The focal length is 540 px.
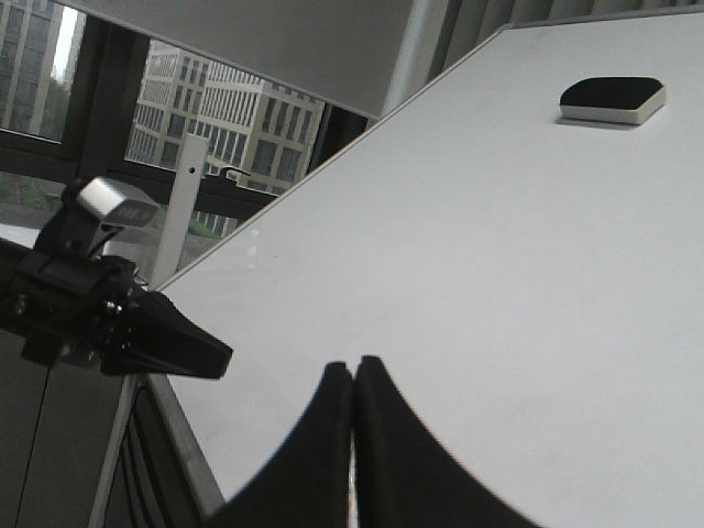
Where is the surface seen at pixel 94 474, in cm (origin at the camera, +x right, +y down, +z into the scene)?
(-47.7, 40.4, 98.8)

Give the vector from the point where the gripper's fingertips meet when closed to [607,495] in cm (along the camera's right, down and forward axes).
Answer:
(15.4, 11.8, 21.7)

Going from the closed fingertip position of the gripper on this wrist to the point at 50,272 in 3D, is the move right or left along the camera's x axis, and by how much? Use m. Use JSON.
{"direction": "left", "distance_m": 0.190}

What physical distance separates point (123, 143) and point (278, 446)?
152.0cm

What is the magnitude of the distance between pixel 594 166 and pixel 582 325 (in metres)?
0.227

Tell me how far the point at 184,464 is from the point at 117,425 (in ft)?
1.606

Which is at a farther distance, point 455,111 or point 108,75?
point 108,75

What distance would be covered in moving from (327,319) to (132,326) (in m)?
0.286

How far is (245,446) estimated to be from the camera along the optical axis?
51.2 cm

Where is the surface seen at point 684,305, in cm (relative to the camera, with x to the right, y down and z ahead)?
(24.9, 4.0, 41.2)

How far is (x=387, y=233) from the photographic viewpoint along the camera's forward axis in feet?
2.247

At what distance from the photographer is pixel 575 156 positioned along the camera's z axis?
2.034 feet

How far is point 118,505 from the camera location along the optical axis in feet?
2.767

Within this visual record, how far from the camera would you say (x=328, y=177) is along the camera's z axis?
0.915 metres

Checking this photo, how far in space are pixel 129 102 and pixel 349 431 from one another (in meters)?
1.841

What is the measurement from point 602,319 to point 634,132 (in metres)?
0.274

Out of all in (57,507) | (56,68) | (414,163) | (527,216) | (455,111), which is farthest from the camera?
(56,68)

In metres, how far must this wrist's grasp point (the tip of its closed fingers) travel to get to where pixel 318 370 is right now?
0.441

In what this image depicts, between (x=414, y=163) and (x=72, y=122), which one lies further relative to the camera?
(x=72, y=122)

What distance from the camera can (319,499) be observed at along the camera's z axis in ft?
0.217

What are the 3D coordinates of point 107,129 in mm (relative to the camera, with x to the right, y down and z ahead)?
(-778, -385, 1696)

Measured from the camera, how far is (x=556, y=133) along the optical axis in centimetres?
67.7

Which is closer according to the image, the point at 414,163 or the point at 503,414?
the point at 503,414

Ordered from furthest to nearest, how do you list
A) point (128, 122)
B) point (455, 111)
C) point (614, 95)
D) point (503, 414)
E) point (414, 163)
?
point (128, 122) > point (455, 111) > point (414, 163) > point (614, 95) > point (503, 414)

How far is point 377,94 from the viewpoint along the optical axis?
1.836 meters

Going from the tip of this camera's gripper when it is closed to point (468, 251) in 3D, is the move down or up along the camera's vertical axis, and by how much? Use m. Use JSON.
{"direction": "up", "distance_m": 0.033}

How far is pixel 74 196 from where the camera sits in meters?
0.343
